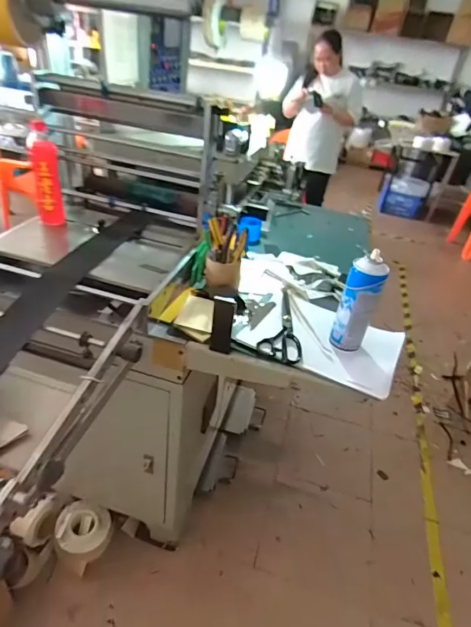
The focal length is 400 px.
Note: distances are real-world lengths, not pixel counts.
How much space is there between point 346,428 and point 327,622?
0.825 meters

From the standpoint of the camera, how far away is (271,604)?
1.227m

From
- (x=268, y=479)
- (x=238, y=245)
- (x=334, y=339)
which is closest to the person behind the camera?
(x=334, y=339)

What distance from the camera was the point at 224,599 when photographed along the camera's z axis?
1.218m

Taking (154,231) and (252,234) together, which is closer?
(154,231)

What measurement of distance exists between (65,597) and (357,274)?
1236mm

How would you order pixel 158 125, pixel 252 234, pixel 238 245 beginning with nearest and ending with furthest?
pixel 238 245, pixel 158 125, pixel 252 234

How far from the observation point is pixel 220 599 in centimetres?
122.1

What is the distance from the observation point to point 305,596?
1.261 metres

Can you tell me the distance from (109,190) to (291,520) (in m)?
1.292

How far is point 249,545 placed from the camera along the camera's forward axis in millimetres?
1359

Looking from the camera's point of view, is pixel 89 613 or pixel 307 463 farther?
pixel 307 463

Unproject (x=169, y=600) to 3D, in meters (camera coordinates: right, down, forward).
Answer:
(-0.206, 0.893, 1.207)

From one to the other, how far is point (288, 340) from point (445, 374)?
5.879 feet

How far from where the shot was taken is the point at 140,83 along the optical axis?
4.810 feet

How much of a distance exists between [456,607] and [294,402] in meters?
0.947

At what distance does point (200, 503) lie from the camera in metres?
1.434

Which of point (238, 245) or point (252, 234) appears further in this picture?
point (252, 234)

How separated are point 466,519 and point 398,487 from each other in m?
0.252

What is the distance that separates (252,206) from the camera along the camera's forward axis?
125.4 cm

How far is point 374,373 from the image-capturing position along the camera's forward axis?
2.558ft

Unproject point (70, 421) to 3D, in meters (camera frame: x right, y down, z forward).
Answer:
(-0.252, 0.165, 0.602)

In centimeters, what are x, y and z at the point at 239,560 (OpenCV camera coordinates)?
(1.4, 83.1, 131.5)
